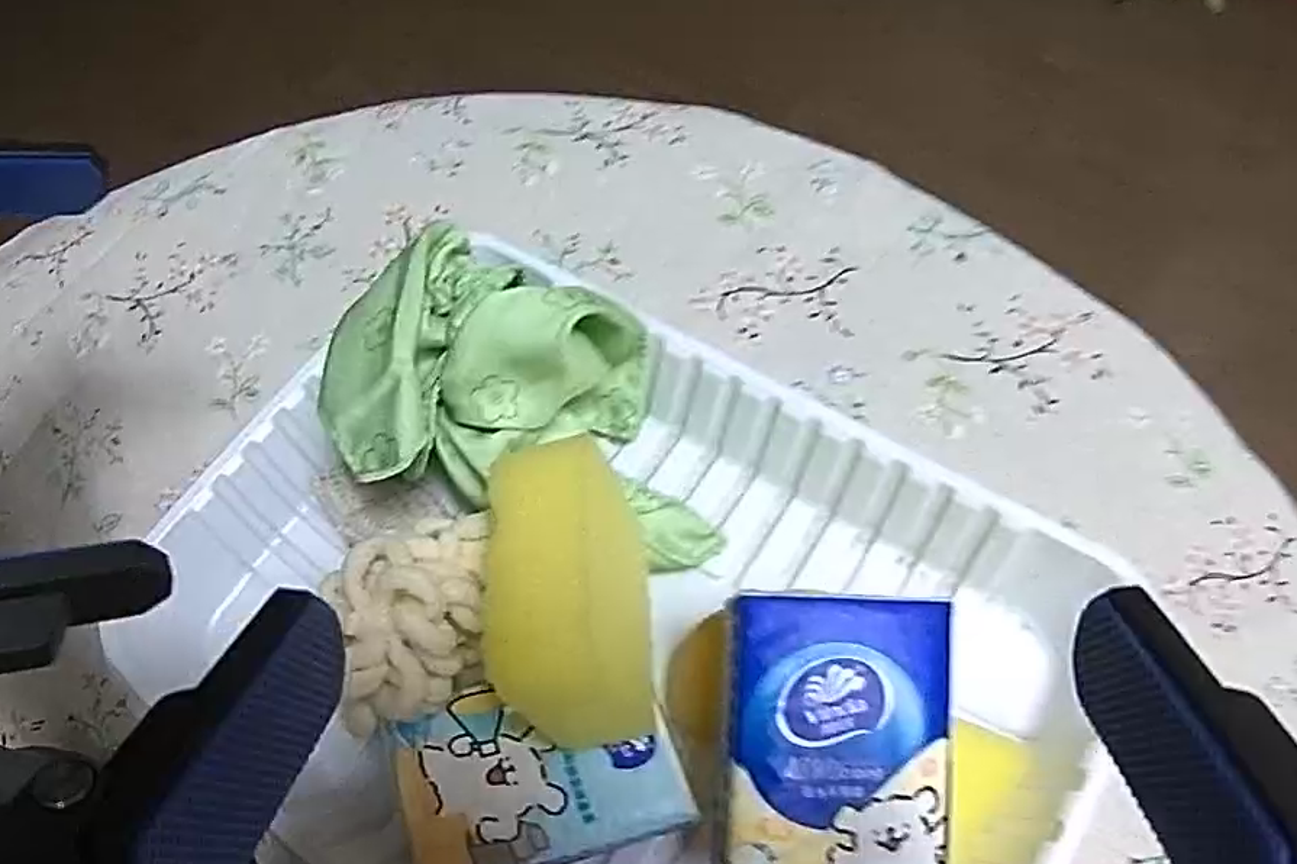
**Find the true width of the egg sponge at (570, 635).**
About 38 mm.

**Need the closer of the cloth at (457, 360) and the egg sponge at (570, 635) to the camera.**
The egg sponge.

